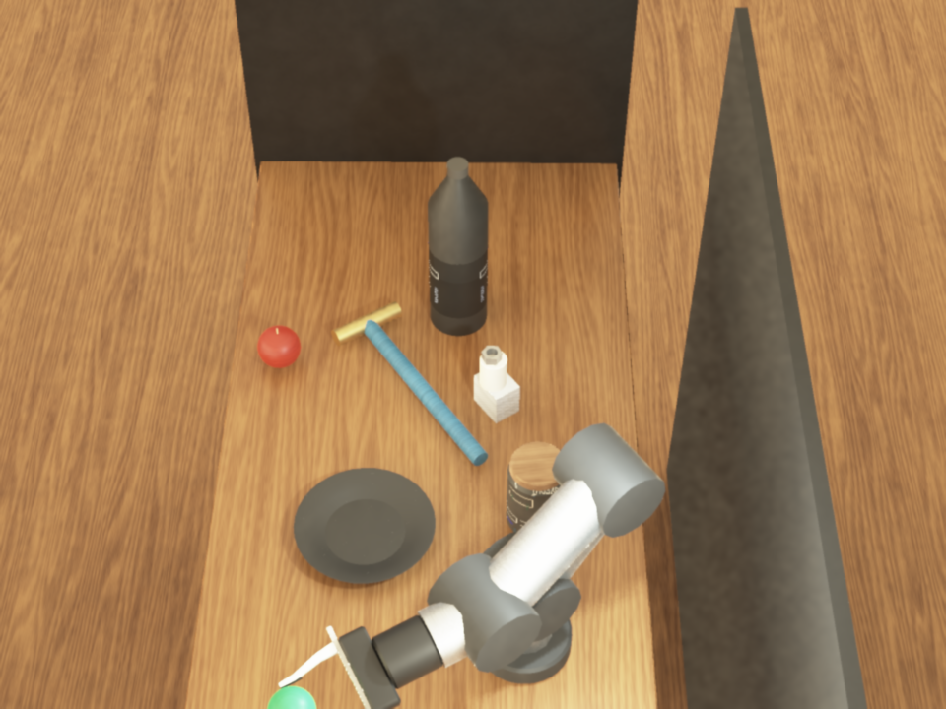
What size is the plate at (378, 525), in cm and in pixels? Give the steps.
Real span ~ 19.3 cm
Edges: (294, 525), (435, 525)
Span in pixels = 435 - 294 = 141 px
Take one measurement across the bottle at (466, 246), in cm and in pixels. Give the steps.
Real span ~ 8.5 cm
Edges: (429, 246), (487, 246)
Span in pixels = 487 - 429 = 58 px
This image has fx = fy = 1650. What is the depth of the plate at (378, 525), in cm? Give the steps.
Distance = focal length * real span / span in pixels = 1650 * 19.3 / 141 = 225.9 cm
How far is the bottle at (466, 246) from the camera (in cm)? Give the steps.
Distance = focal length * real span / span in pixels = 1650 * 8.5 / 58 = 241.8 cm
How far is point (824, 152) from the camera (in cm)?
410.3
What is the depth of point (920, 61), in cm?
434.3
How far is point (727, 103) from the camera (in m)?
2.627
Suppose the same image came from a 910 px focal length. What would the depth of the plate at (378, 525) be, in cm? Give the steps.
Distance = focal length * real span / span in pixels = 910 * 19.3 / 141 = 124.6 cm
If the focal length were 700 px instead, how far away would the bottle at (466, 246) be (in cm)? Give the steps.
Distance = focal length * real span / span in pixels = 700 * 8.5 / 58 = 102.6 cm
